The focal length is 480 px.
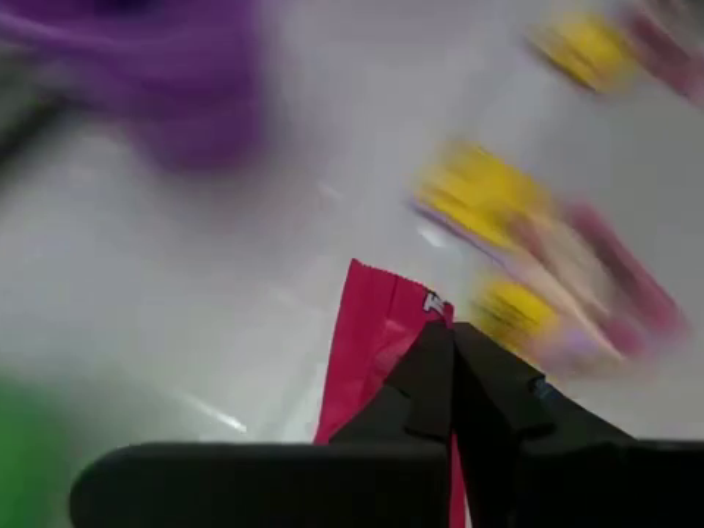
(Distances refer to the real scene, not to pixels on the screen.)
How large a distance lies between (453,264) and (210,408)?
17.5 centimetres

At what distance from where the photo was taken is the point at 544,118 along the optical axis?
37.8cm

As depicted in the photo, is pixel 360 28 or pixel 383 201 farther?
pixel 360 28

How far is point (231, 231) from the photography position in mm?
332

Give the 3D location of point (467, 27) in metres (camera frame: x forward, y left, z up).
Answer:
(0.427, -0.106, 0.217)

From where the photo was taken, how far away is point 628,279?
1.012ft

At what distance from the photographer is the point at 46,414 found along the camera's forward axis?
0.917ft

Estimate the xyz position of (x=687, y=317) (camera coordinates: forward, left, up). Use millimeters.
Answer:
(299, -228, -37)

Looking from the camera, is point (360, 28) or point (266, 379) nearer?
point (266, 379)

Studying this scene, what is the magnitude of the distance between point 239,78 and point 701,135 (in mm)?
373

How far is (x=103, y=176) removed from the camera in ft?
1.152

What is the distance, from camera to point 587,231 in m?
0.327

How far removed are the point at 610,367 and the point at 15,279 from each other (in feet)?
1.236

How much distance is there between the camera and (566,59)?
0.404 meters

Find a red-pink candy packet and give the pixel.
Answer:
[368, 345]

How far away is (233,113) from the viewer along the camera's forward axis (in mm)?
282

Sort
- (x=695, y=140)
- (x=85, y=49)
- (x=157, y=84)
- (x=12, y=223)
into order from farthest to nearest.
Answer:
1. (x=695, y=140)
2. (x=12, y=223)
3. (x=157, y=84)
4. (x=85, y=49)

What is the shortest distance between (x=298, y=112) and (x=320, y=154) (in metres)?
0.045
